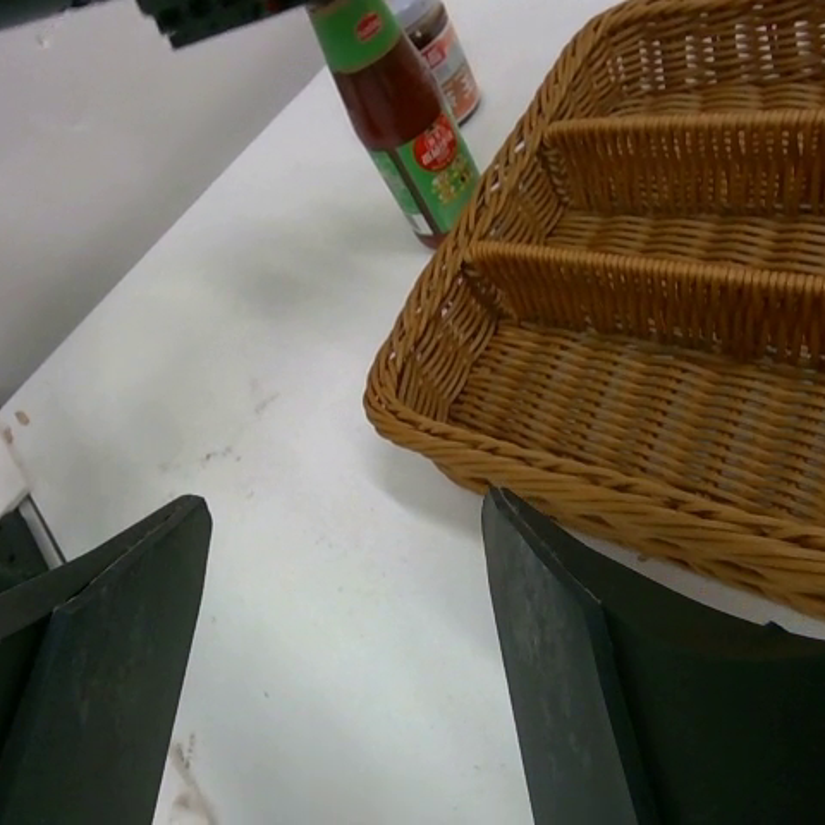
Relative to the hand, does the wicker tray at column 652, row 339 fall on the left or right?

Should be right.

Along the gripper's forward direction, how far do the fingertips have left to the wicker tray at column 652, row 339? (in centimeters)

Still 14.5 cm.

